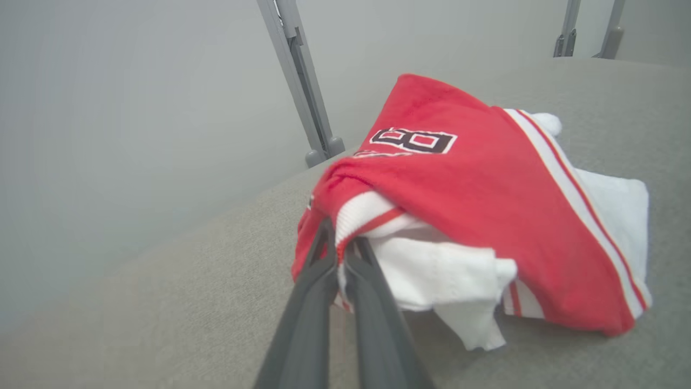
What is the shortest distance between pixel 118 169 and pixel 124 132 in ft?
0.248

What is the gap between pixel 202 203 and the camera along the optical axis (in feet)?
1.993

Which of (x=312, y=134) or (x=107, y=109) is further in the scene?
(x=312, y=134)

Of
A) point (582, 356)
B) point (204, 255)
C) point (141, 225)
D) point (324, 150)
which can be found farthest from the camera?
point (324, 150)

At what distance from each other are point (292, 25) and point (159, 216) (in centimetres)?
49.8

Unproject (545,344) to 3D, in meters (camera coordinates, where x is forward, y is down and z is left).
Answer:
(0.151, 0.081, -0.117)

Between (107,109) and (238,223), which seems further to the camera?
(107,109)

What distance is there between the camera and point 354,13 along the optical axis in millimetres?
575

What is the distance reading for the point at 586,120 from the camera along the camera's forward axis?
1.028 ft

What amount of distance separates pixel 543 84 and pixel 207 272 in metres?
0.560

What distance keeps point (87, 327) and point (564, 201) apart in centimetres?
41.0

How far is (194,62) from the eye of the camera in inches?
18.81

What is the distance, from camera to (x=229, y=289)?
236 millimetres

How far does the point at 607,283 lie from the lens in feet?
0.452

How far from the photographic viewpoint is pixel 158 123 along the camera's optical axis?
0.495 m

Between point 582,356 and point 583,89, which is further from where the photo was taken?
point 583,89

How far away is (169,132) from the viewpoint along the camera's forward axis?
510 millimetres

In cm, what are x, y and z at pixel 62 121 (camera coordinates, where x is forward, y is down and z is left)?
(42.3, -14.6, 48.1)

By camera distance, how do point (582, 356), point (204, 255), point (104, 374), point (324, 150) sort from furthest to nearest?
point (324, 150) → point (204, 255) → point (104, 374) → point (582, 356)

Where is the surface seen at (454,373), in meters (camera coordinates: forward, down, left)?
(0.151, 0.096, -0.063)

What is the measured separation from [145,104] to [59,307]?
356 mm

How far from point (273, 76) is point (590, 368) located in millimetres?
626

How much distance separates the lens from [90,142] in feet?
1.499
